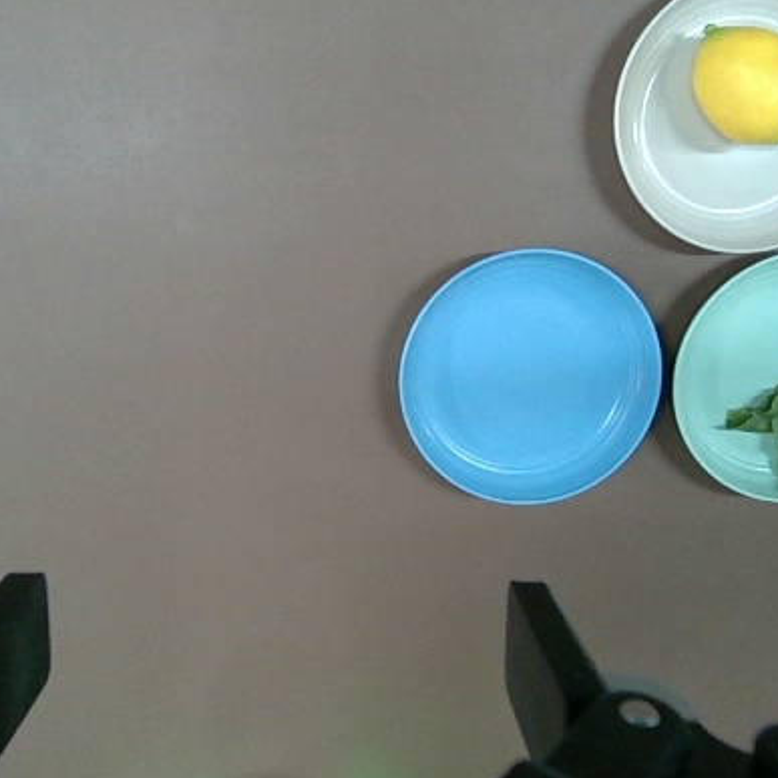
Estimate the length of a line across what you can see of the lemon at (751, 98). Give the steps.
Actual span ~ 7.5 cm
Edge pixels: (751, 27), (751, 143)
Span in pixels = 143 - 27 = 116 px
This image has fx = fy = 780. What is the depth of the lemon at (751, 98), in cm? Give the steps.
Depth = focal length * actual span / span in pixels = 780 * 7.5 / 116 = 50.4 cm
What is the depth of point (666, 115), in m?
0.559
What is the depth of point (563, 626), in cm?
13.0
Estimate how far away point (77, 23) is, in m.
0.558
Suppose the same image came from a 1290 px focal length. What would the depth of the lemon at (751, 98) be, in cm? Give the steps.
Depth = focal length * actual span / span in pixels = 1290 * 7.5 / 116 = 83.4 cm
